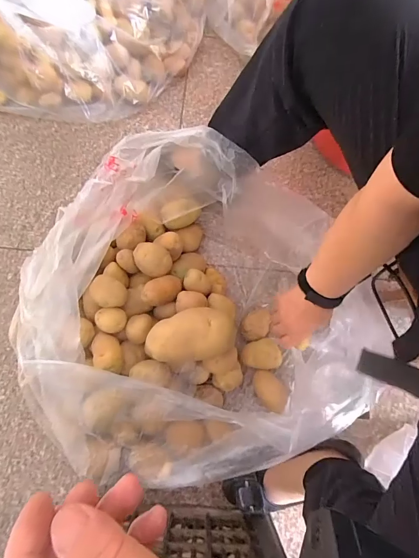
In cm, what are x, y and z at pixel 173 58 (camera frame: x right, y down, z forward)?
(-8.4, -50.9, 74.7)

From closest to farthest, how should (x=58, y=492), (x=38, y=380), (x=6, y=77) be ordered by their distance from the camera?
(x=38, y=380) → (x=58, y=492) → (x=6, y=77)

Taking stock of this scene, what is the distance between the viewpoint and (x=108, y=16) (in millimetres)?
729

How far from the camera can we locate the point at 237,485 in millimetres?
531

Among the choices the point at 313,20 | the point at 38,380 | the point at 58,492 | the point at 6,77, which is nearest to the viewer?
the point at 313,20

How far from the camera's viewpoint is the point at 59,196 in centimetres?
70.6

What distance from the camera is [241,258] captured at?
67.7 centimetres

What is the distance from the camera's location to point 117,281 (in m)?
0.55

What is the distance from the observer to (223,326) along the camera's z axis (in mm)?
507

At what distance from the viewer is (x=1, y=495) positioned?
1.833 ft

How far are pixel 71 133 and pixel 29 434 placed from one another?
0.64m

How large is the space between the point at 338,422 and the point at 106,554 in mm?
414

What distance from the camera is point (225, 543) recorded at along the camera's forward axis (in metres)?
0.47

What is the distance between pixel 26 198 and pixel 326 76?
2.070ft

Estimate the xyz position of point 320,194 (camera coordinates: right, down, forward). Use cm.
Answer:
(24.2, -18.4, 70.7)

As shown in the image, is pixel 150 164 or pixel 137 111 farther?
pixel 137 111

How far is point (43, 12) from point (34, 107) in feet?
0.62

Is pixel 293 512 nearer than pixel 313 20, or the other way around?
pixel 313 20

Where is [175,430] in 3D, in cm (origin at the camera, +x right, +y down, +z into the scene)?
(-5.6, 24.9, 53.1)

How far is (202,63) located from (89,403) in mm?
811

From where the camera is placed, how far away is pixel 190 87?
2.589 feet

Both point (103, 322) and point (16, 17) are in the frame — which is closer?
point (103, 322)

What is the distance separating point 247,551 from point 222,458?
122mm
